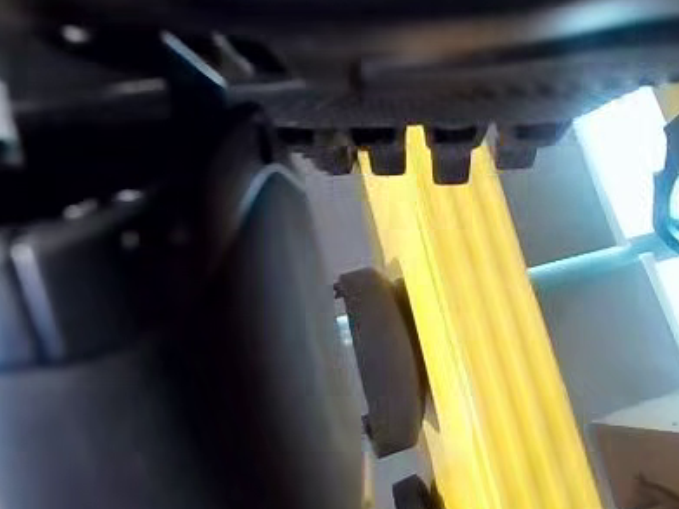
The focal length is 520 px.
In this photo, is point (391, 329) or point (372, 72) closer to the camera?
point (372, 72)

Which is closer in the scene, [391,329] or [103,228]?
[103,228]

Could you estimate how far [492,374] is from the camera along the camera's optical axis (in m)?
0.22

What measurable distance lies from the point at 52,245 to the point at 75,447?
0.02 metres

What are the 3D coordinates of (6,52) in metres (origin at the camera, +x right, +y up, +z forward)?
(-0.034, 0.021, 0.054)

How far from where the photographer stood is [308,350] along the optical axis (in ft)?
0.24

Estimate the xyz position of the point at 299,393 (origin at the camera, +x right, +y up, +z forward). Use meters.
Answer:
(-0.005, -0.018, 0.069)

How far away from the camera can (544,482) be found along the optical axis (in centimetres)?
22.1

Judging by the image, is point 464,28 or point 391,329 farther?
point 391,329

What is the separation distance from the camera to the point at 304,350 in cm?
7.2

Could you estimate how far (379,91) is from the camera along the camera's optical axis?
6.3 cm

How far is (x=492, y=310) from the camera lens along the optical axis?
0.23 meters

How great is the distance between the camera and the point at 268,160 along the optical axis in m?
0.07

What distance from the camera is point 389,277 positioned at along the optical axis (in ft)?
1.25

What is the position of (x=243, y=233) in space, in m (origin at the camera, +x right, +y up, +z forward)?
(-0.011, 0.003, 0.062)

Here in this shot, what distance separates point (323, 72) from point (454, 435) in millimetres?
240

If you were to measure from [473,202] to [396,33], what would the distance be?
18.5 centimetres

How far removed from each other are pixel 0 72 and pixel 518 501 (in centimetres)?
22.9

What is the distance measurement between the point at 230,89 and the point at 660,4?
1.85 inches

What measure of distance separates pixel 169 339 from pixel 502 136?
0.07 metres

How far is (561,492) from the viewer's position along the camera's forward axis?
0.722 feet
